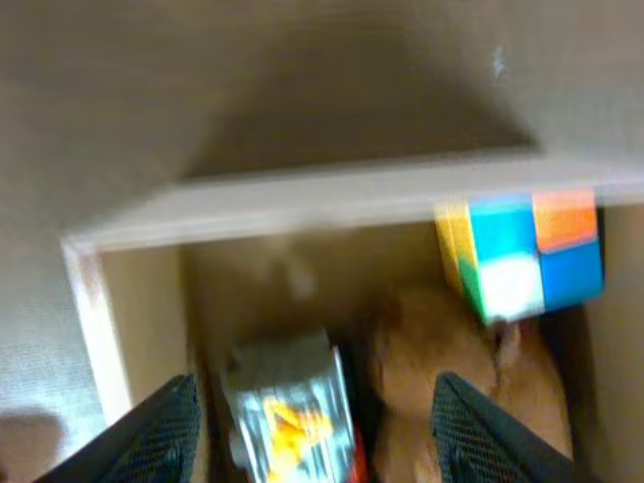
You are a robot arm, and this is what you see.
[request] Which direction, left or right, aligns the end effector with the colourful cube? Tell me briefly.
[reply] That's right.
[request] How far in the gripper's pointing direction does the colourful cube lie beyond the fingertips (centimetres)? Tell me briefly.
[reply] 8 cm from the fingertips.
